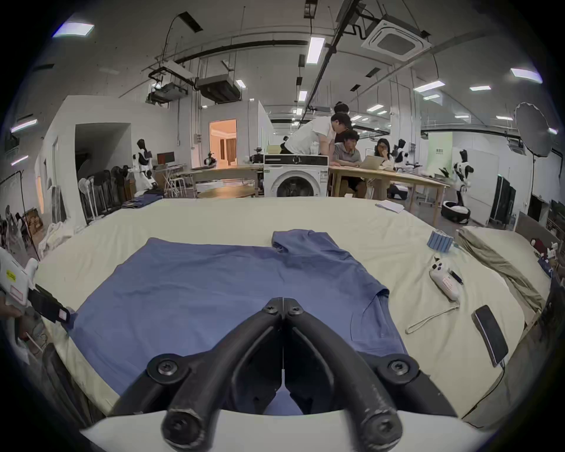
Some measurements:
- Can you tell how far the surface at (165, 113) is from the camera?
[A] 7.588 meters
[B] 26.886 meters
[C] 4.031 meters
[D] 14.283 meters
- C
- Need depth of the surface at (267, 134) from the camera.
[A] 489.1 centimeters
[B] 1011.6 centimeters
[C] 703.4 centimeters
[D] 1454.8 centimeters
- C
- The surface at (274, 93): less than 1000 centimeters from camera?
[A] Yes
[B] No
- A
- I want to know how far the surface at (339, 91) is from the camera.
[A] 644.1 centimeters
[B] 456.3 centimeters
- A
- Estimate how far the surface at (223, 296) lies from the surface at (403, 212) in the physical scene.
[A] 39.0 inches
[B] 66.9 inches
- A
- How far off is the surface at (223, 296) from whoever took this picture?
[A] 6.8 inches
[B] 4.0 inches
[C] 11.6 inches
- C
